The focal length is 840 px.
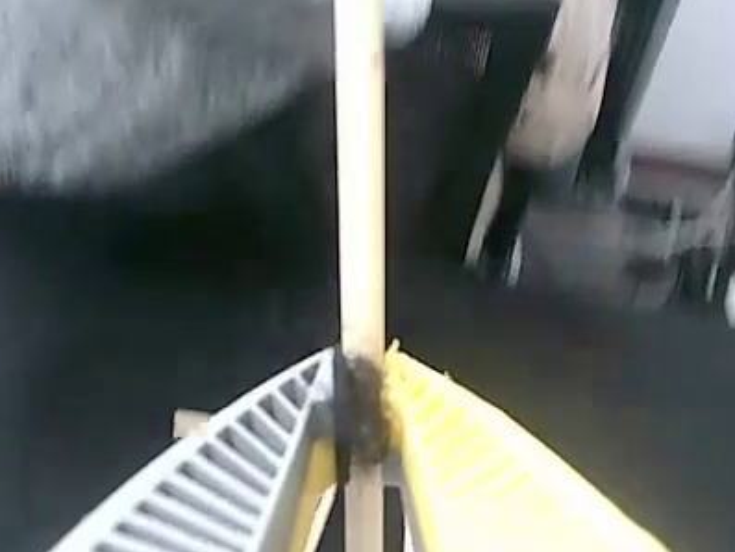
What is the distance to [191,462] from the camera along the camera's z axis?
0.100 meters

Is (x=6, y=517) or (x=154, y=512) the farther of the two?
(x=6, y=517)

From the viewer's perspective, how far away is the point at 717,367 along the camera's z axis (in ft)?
1.806

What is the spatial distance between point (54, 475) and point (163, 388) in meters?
0.073

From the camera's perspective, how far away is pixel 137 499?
94 mm

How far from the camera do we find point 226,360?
50.3 centimetres

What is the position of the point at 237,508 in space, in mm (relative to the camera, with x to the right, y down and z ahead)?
(-14, 25, 94)

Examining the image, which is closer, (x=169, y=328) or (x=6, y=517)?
(x=6, y=517)

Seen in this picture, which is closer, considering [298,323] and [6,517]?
[6,517]

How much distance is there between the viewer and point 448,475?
0.102m

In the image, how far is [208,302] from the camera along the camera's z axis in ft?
1.757

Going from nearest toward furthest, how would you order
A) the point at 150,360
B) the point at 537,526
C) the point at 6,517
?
1. the point at 537,526
2. the point at 6,517
3. the point at 150,360

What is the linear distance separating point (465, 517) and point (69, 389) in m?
0.417

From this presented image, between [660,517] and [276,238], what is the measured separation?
286 millimetres

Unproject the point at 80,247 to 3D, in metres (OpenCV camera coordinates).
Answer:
(-0.188, -0.019, 0.560)

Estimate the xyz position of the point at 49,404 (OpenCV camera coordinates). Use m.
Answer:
(-0.170, 0.068, 0.464)

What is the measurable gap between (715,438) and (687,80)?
1078 millimetres

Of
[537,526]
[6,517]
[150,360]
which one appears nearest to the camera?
[537,526]

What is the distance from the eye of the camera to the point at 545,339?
0.548 m

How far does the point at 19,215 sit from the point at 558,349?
369mm

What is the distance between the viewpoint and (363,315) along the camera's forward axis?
12.8 cm

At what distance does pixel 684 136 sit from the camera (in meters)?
1.473

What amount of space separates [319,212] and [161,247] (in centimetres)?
11.0
